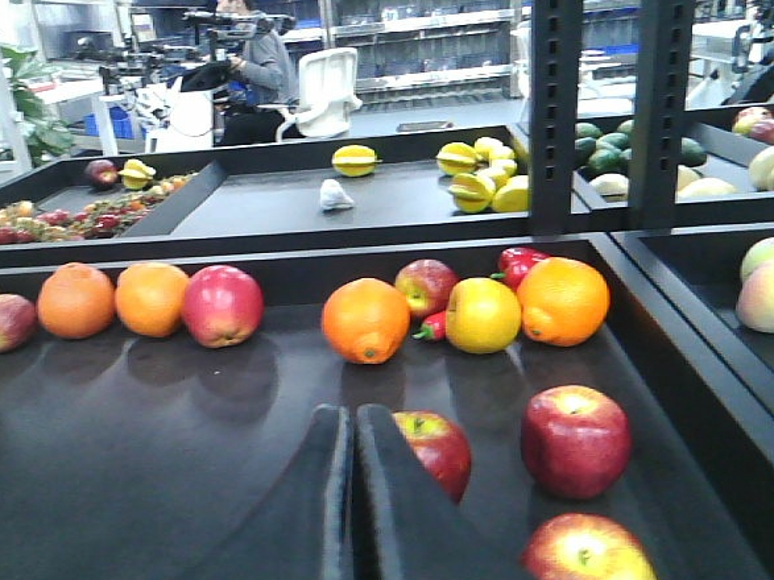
How far left/right must the TCP travel to sit in line with the apple located at (574,430) in millimetres? Return JSON. Use signs: + is right.
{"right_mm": 163}
Is the gripper going to be short of the apple located at (574,430) even after moving 200 mm in the direction it points? Return JSON.
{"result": true}
